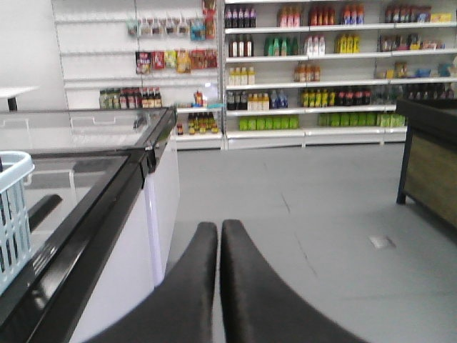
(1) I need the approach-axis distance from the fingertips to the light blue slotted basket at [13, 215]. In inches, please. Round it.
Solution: 11in
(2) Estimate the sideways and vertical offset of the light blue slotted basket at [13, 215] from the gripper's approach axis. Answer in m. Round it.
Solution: 0.25m left; 0.16m down
